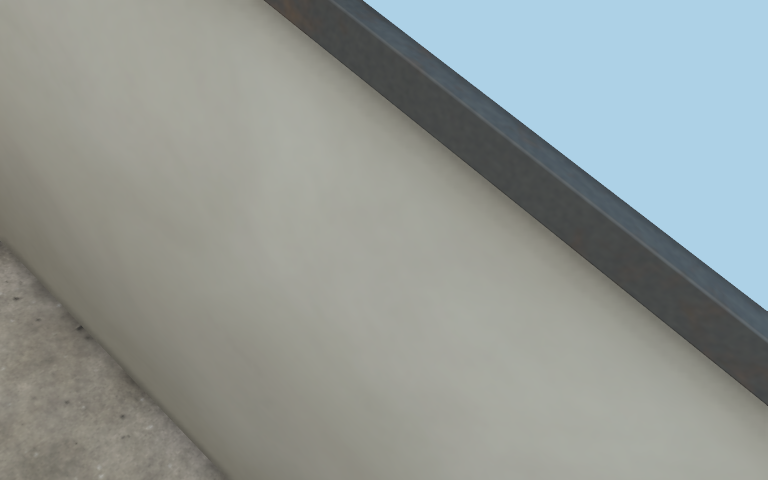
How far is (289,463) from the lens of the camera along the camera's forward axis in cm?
77.8

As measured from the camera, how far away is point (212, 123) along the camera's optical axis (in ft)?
1.603

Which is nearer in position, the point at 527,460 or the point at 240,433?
the point at 527,460

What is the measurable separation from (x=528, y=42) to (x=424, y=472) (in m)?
0.476

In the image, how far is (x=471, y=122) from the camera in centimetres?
29.6

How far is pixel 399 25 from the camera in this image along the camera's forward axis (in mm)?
322

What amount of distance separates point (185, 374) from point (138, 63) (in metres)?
0.544

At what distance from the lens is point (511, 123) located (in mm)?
300

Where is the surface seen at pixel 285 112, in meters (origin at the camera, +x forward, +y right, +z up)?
(0.425, -0.084, 0.109)

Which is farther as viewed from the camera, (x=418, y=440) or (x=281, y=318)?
(x=281, y=318)

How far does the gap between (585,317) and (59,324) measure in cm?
109.6

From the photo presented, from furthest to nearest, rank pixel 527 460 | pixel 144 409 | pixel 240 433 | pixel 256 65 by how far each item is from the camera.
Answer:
pixel 144 409 → pixel 240 433 → pixel 527 460 → pixel 256 65

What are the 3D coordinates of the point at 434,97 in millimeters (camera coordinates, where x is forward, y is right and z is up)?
(303, 31, 87)

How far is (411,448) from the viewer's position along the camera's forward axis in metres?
0.560

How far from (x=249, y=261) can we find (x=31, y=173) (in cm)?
51.5

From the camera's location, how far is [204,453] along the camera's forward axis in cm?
100.1

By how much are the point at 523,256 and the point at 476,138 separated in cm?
10.4

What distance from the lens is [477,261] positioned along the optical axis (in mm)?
384

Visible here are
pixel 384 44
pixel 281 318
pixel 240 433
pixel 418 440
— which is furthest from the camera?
pixel 240 433

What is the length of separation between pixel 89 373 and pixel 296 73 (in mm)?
914

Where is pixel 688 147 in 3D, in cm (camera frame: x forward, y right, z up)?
(26.2, 16.1, 4.9)

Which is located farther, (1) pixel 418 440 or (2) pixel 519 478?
(1) pixel 418 440

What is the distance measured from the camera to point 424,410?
1.682ft
